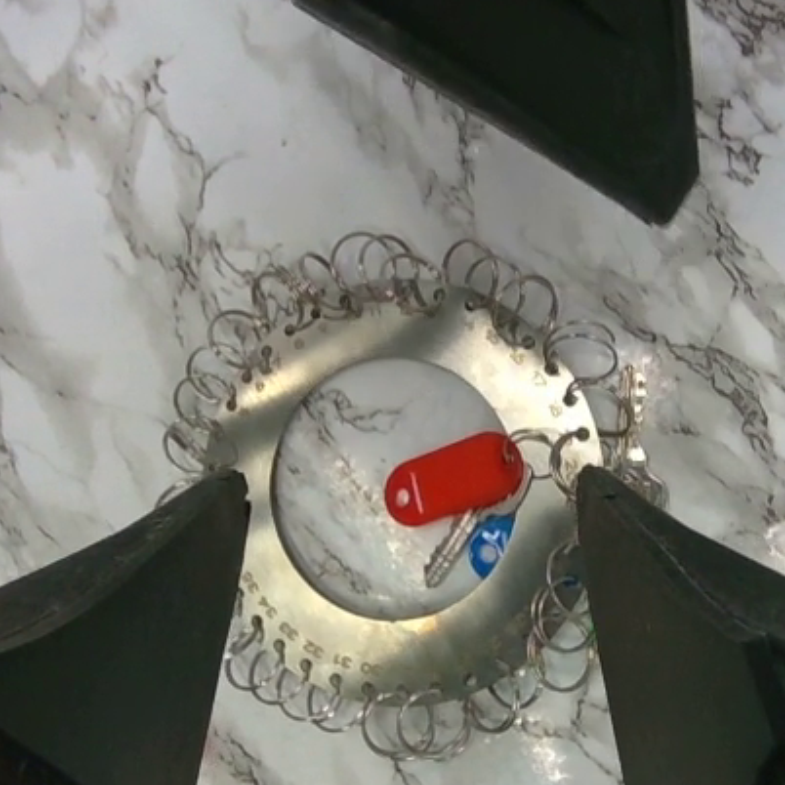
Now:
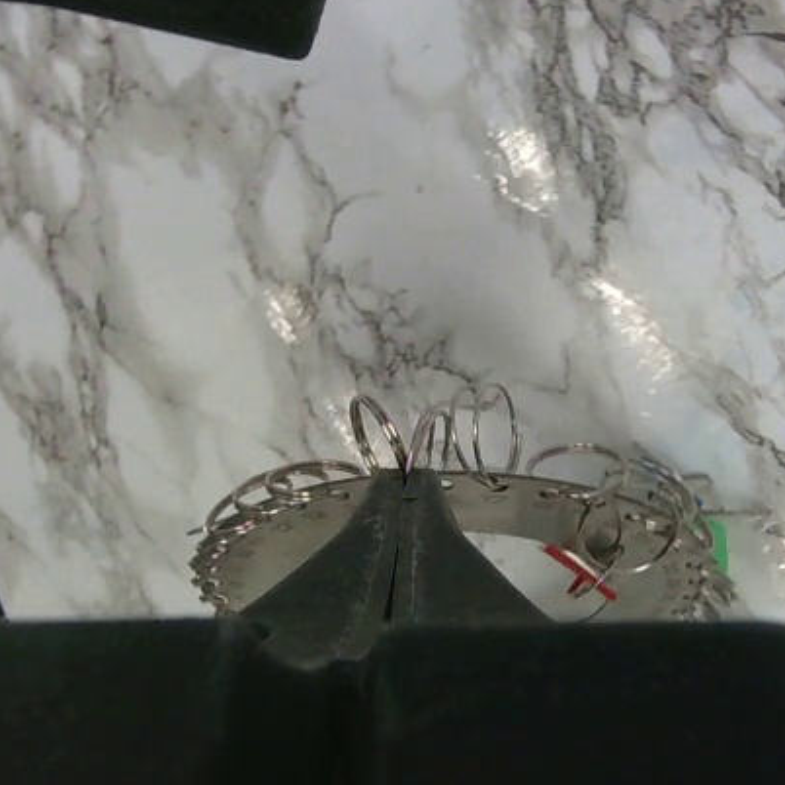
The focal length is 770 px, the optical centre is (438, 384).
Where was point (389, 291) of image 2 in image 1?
[265, 248]
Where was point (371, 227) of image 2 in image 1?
[242, 187]
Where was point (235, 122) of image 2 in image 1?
[102, 107]
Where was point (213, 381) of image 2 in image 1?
[102, 367]
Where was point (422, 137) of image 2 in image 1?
[282, 91]
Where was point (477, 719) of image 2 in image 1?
on the gripper
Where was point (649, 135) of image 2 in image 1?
hidden
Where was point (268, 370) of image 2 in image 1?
[155, 346]
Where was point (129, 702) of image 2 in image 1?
on the gripper
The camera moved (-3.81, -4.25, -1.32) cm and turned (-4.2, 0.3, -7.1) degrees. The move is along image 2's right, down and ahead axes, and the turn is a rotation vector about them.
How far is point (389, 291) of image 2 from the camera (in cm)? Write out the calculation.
Same point in image 1: (265, 248)
Lens distortion: small
Corrected for the turn = (265, 248) rotated by (4.2, -0.3, 7.1) degrees = (280, 168)
Shift in y = 168 - 291 = -123 px
Pixels from centre = 168 - 384 = -216 px
Depth = (focal length · move down - pixels from centre · move ahead) / shift = (770 · (-4.25) - (-216) · (-1.32)) / (-123) = (-3272.5 - 285.12) / (-123) = -3557.62 / (-123) = 28.9 cm
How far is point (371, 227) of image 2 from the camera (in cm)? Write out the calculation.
Same point in image 1: (242, 187)
Lens distortion: small
Corrected for the turn = (242, 187) rotated by (4.2, -0.3, 7.1) degrees = (263, 102)
Shift in y = 102 - 227 = -125 px
Pixels from centre = 102 - 384 = -282 px
Depth = (focal length · move down - pixels from centre · move ahead) / shift = (770 · (-4.25) - (-282) · (-1.32)) / (-125) = (-3272.5 - 372.24) / (-125) = -3644.74 / (-125) = 29.2 cm
